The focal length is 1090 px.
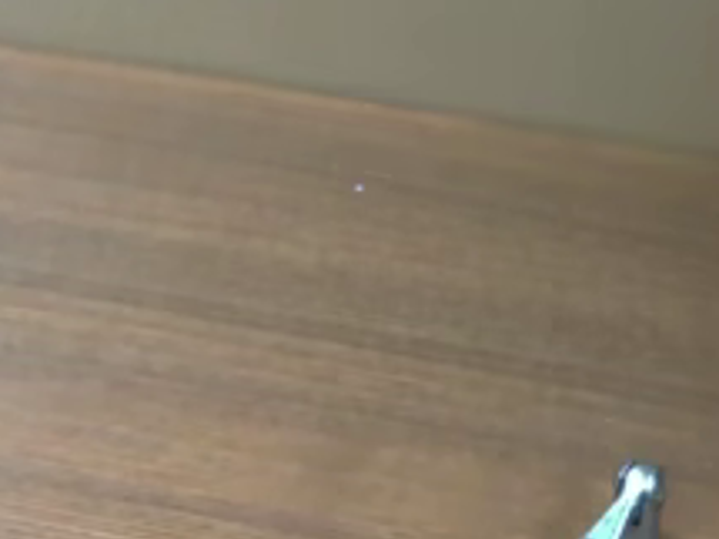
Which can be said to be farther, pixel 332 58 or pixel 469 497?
pixel 332 58

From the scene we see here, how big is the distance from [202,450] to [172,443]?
1.1 centimetres

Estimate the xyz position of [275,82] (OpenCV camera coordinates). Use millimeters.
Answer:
(-49, -113, 648)

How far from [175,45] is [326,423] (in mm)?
324

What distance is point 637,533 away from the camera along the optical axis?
0.363 meters

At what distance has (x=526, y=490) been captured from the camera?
0.382m

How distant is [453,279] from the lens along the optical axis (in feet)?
1.600

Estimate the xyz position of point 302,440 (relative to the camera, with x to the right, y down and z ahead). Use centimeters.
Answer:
(-1.9, 5.9, 39.4)

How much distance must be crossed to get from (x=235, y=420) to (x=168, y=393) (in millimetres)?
28

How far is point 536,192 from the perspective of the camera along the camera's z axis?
1.848 feet

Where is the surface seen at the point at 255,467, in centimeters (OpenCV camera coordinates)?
(-3.4, 6.6, 38.0)

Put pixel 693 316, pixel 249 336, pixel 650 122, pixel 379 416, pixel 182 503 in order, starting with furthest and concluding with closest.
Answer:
1. pixel 650 122
2. pixel 693 316
3. pixel 249 336
4. pixel 379 416
5. pixel 182 503

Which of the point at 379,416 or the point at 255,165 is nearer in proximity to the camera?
the point at 379,416

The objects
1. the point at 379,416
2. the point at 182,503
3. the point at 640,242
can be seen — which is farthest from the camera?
the point at 640,242

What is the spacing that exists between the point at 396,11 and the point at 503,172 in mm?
115

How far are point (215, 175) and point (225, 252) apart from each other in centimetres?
7.1

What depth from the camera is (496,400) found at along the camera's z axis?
0.420m

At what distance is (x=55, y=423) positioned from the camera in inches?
15.33

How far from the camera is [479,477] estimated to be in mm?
385

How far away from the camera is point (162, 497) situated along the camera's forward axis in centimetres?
36.5

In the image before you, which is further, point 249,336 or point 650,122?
point 650,122

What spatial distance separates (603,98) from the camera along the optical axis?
2.045 feet

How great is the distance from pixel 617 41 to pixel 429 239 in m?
0.185
